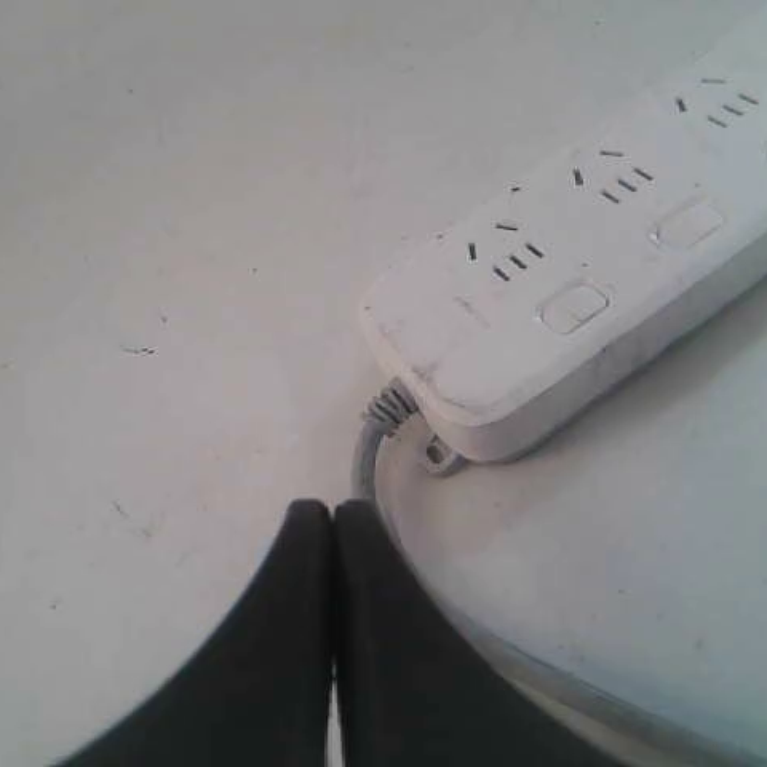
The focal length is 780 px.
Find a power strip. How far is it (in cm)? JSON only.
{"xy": [611, 240], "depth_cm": 22.4}
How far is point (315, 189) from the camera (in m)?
0.331
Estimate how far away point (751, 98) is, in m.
0.237
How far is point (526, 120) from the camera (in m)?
0.311
